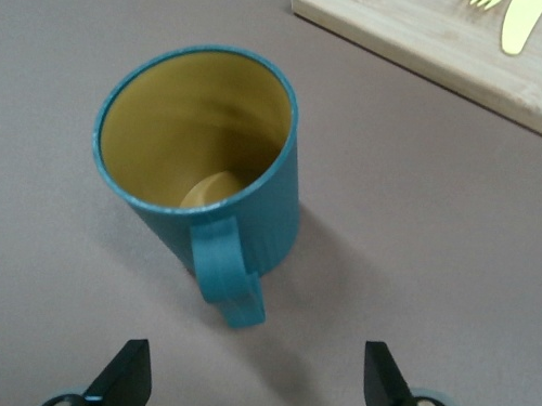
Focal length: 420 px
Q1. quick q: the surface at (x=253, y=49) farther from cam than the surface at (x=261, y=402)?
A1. Yes

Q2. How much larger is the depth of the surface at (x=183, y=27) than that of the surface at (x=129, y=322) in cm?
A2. 11.2cm

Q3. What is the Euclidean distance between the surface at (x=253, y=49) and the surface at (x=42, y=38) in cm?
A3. 18.0cm

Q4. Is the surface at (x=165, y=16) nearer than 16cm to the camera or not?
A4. No

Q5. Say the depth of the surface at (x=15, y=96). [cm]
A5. 32.4cm

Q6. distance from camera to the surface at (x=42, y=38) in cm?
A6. 35.4cm

